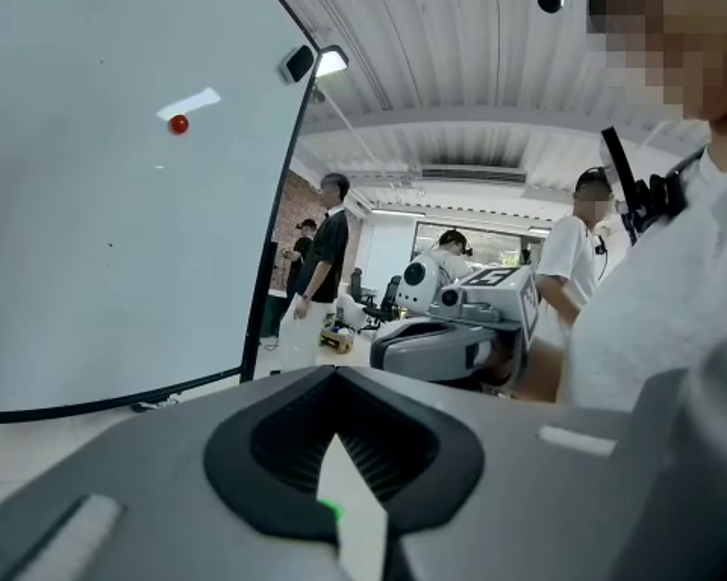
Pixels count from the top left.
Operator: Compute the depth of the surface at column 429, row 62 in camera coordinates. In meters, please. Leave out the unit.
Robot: 1.358
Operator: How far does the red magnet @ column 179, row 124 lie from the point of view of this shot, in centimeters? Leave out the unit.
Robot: 22.0
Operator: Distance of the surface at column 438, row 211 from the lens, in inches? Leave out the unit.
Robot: 158.2
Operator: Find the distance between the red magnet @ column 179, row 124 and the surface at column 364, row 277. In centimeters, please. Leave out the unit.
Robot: 401.9
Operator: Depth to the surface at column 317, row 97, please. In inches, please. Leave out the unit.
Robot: 73.5
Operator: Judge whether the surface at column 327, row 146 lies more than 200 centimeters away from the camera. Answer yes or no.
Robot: Yes.
